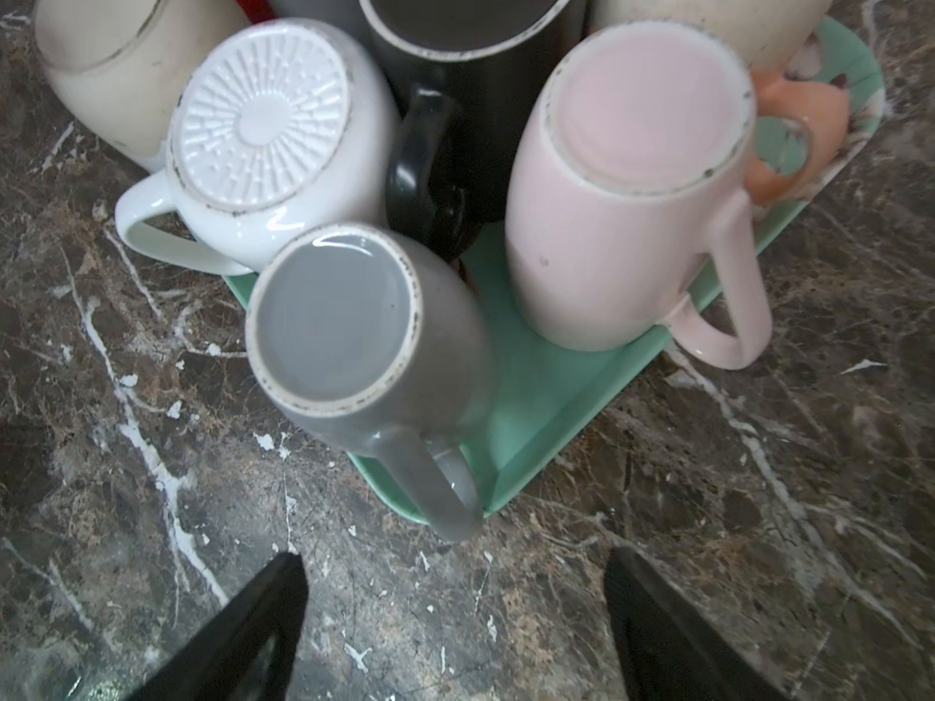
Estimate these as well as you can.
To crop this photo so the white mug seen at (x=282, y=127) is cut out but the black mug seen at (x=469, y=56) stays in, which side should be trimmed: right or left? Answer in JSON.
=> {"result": "left"}
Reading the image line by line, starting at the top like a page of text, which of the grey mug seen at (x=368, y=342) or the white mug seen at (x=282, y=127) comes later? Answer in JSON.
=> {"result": "the grey mug"}
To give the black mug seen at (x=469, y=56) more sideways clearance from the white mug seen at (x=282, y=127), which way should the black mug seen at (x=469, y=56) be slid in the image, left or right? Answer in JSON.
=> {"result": "right"}
